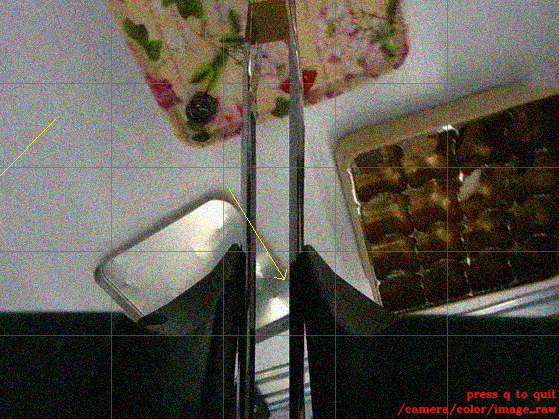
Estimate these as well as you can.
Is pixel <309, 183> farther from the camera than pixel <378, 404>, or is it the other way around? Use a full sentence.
In terms of distance to the camera, between pixel <309, 183> and pixel <378, 404> the larger belongs to pixel <309, 183>.
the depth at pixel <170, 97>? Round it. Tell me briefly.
From the lens, pixel <170, 97> is about 30 cm away.
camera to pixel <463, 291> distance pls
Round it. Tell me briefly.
The camera is separated from pixel <463, 291> by 34 cm.
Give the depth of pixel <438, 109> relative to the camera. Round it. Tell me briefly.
The camera is separated from pixel <438, 109> by 30 cm.
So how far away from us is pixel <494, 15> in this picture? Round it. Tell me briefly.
Pixel <494, 15> is at a depth of 28 cm.
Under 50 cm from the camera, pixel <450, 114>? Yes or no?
Yes
